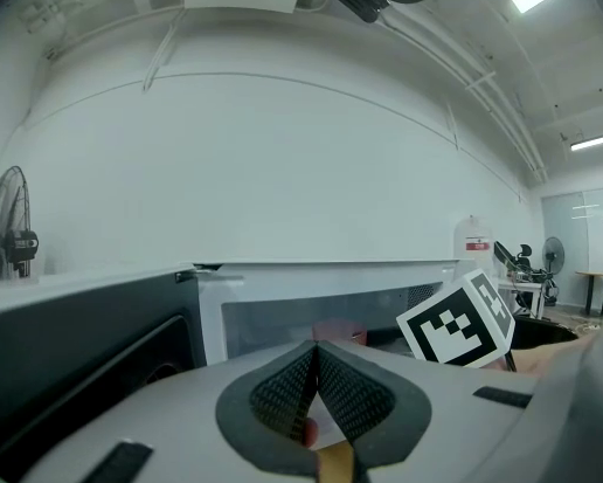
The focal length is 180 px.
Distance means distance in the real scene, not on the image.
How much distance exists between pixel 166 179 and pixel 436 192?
1.760 m

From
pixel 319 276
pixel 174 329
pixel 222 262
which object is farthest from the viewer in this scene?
pixel 319 276

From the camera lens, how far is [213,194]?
78.8 centimetres

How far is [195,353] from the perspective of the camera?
0.282ft

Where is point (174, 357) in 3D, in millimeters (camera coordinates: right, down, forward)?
(-62, 54, 65)

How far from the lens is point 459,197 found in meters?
1.248

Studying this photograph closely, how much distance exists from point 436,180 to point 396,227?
2.116 ft

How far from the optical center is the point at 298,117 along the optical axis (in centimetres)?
91.9

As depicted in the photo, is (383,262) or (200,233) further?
(200,233)

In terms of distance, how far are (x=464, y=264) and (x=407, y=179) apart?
3.634ft

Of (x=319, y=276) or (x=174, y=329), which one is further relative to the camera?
(x=319, y=276)

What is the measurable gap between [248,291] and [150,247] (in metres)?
0.887

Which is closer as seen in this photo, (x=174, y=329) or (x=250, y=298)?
(x=174, y=329)

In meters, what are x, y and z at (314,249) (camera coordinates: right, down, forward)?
(0.068, 0.041, 0.888)

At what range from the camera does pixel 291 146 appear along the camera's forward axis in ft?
2.941

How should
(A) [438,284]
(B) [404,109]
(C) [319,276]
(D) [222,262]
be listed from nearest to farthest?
(D) [222,262]
(C) [319,276]
(A) [438,284]
(B) [404,109]

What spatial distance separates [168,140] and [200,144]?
0.594 feet

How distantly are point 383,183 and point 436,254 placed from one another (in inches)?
26.67

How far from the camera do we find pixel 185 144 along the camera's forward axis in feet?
2.500

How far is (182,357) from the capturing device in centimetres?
7.2

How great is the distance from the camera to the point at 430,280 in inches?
7.36

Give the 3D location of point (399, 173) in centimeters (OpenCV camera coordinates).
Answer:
(65.1, -46.9, 106.2)

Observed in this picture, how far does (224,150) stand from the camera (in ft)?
2.661
